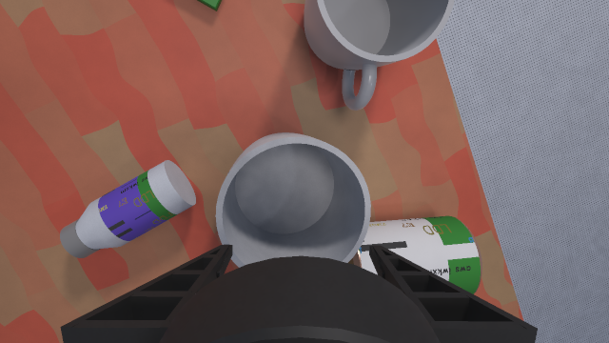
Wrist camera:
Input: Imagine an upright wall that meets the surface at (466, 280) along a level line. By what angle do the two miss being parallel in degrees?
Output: around 84°
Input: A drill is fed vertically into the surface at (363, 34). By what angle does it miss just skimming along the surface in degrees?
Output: around 90°
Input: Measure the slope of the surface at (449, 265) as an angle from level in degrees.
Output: around 17°
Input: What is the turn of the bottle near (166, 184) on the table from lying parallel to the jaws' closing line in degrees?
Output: around 29°
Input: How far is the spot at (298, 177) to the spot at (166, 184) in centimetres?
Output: around 11.3 centimetres
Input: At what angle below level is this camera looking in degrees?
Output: around 76°
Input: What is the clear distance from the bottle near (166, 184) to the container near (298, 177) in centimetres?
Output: around 2.7 centimetres
